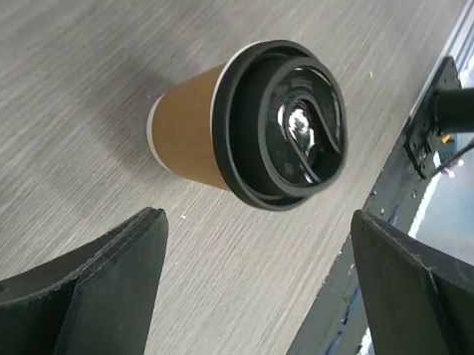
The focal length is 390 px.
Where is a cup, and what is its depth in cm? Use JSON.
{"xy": [253, 127], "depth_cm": 17.4}
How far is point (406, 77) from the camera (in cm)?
51.0
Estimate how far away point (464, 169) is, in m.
0.659
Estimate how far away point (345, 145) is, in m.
0.217
